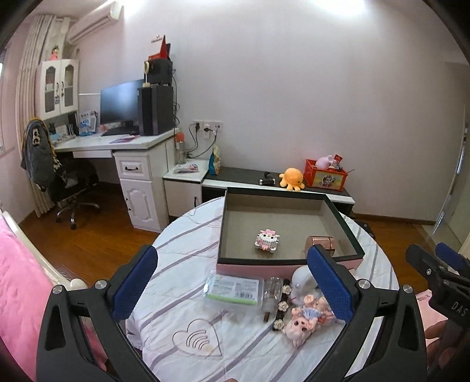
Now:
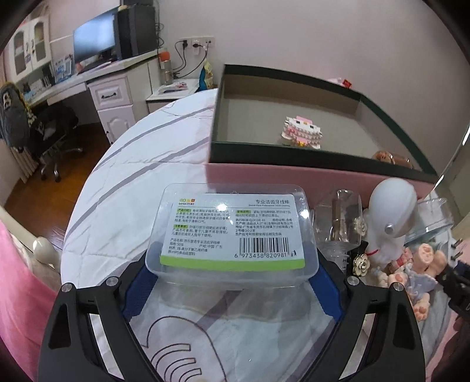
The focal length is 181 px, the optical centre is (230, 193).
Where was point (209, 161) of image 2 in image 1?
[217, 262]
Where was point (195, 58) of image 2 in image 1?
[205, 141]
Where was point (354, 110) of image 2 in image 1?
[319, 207]
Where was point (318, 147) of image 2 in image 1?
[274, 249]
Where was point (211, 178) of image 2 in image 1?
[218, 268]
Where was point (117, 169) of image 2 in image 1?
[168, 256]
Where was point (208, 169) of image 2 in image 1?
[217, 265]
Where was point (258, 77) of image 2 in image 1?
[249, 195]
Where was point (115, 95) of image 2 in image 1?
[137, 169]
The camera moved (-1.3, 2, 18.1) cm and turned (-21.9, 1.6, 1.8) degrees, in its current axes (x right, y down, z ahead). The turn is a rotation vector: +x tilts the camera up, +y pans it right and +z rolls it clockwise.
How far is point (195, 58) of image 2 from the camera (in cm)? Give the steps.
Same point in image 1: (205, 141)
Lens distortion: too large to triangulate
Estimated depth ≈ 101.6 cm
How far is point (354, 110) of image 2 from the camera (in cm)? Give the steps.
Same point in image 1: (319, 207)
Lens distortion: too large to triangulate
Estimated depth ≈ 27.7 cm
